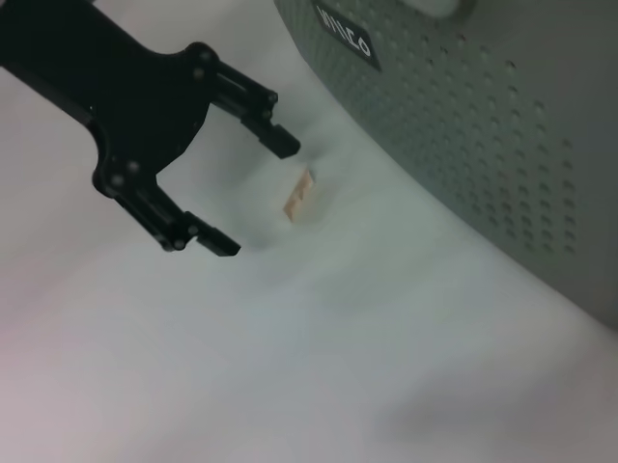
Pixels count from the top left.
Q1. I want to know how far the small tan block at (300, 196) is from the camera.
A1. The small tan block at (300, 196) sits about 354mm away.

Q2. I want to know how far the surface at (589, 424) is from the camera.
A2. The surface at (589, 424) sits about 241mm away.

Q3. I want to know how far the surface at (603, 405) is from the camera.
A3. The surface at (603, 405) sits about 243mm away.

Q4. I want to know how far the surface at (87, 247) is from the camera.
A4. The surface at (87, 247) sits about 409mm away.

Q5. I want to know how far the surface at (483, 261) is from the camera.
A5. The surface at (483, 261) sits about 295mm away.

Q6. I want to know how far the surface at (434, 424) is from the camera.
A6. The surface at (434, 424) sits about 263mm away.

